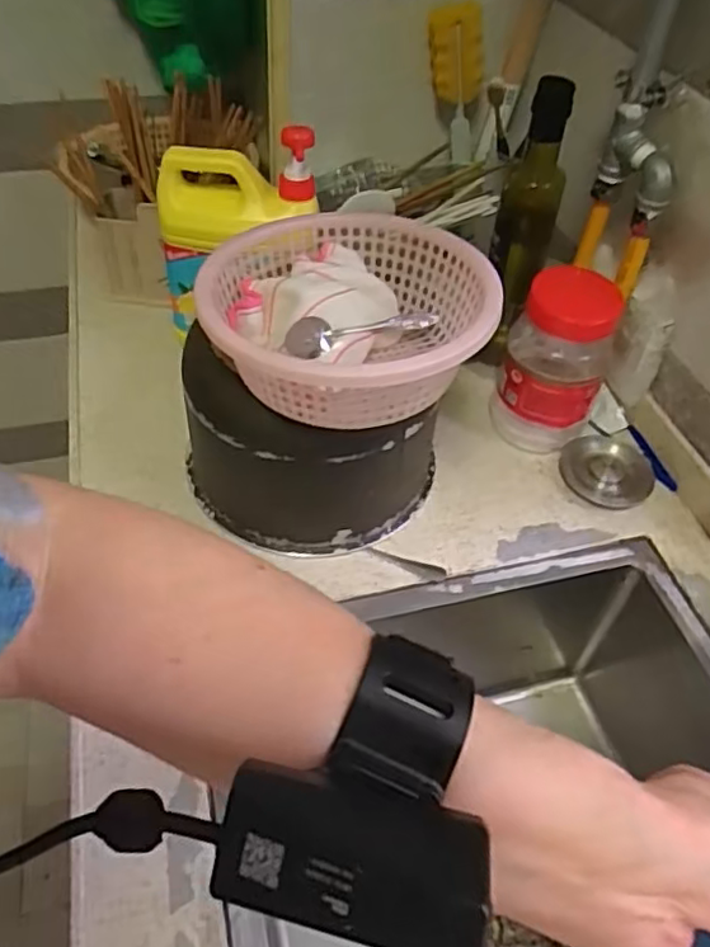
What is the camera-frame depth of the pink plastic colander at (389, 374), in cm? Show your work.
Edges: (195, 313), (502, 313)
Physical size across the view ≈ 21.8 cm
Size in pixels = 502 − 195 = 307 px
Focal length ≈ 740 px
Depth = focal length × physical size ÷ size in pixels = 740 × 21.8 ÷ 307 = 52.5 cm
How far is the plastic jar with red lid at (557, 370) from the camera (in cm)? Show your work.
Edges: (583, 268), (528, 452)
Physical size across the view ≈ 17.7 cm
Size in pixels = √((583 − 528)² + (452 − 268)²) = 192 px
Depth = focal length × physical size ÷ size in pixels = 740 × 17.7 ÷ 192 = 68.2 cm
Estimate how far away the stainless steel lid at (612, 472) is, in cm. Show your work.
Edges: (559, 472), (654, 472)
Physical size across the view ≈ 8.9 cm
Size in pixels = 654 − 559 = 95 px
Depth = focal length × physical size ÷ size in pixels = 740 × 8.9 ÷ 95 = 69.3 cm
